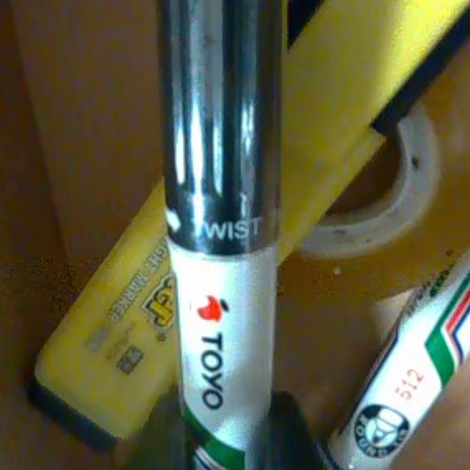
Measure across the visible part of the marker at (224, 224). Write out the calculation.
Physical span ~ 1.3 cm
Edge pixels: (169, 224), (277, 224)
Span in the image = 277 - 169 = 108 px
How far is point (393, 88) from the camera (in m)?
0.077
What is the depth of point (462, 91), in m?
0.095
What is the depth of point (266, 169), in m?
0.062
